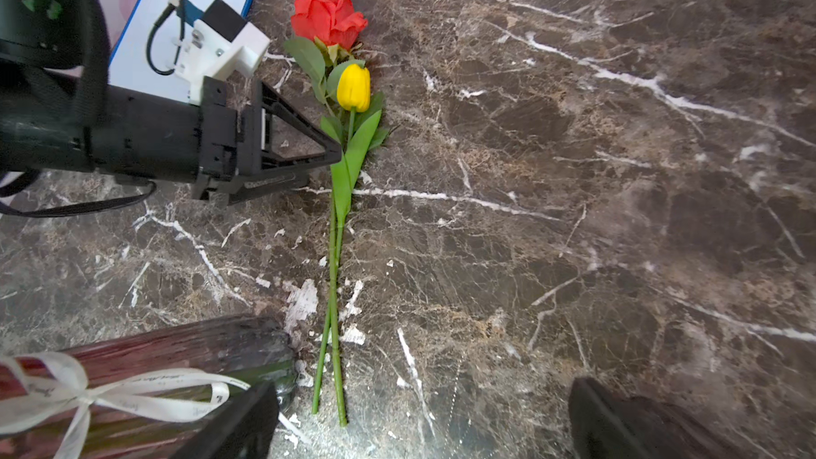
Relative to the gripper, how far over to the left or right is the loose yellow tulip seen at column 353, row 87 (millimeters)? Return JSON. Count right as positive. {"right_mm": -71}
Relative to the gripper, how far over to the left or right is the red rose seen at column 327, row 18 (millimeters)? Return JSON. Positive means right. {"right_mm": -102}
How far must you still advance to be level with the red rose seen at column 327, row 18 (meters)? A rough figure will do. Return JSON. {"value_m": 0.33}
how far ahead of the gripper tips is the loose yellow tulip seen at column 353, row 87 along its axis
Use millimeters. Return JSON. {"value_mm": 284}
